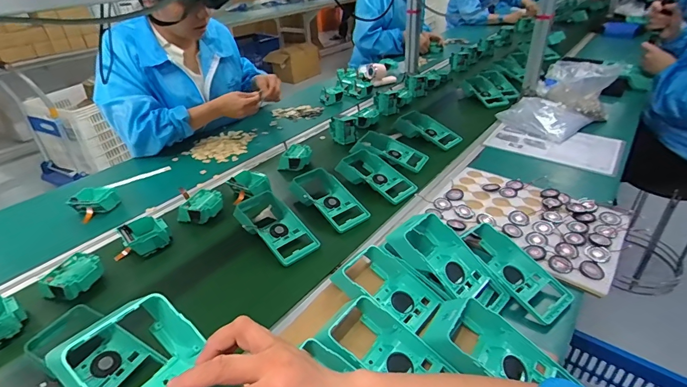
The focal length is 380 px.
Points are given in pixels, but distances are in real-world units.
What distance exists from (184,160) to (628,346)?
2.32m

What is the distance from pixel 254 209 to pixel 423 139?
547 millimetres

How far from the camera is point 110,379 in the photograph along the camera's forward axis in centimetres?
48.0

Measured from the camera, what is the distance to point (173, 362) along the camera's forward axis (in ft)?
1.08

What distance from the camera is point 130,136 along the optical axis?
1.05 m

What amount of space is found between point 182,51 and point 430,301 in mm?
979

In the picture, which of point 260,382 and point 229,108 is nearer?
point 260,382

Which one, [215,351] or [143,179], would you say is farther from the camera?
[143,179]

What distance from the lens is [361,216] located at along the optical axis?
77.6cm

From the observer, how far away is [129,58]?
1.02 m

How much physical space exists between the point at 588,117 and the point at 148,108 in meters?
1.26

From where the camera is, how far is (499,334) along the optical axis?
49.8 centimetres

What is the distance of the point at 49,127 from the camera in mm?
2226

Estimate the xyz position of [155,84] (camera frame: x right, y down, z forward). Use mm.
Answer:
(-533, -308, 1066)

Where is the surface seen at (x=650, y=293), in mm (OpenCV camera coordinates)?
(1392, 453, 1709)

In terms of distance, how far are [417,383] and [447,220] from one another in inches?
17.14

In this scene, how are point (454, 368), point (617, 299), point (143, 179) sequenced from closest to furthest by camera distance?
point (454, 368)
point (143, 179)
point (617, 299)

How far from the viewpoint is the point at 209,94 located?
1.14 meters

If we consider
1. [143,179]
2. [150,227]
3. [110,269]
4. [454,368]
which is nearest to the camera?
[454,368]

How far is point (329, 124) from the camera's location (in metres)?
1.10

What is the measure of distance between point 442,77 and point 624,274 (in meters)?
1.22

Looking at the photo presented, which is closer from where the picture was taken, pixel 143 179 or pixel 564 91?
pixel 143 179

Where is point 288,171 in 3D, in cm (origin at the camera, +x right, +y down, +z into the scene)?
(-14.3, -5.8, 97.8)
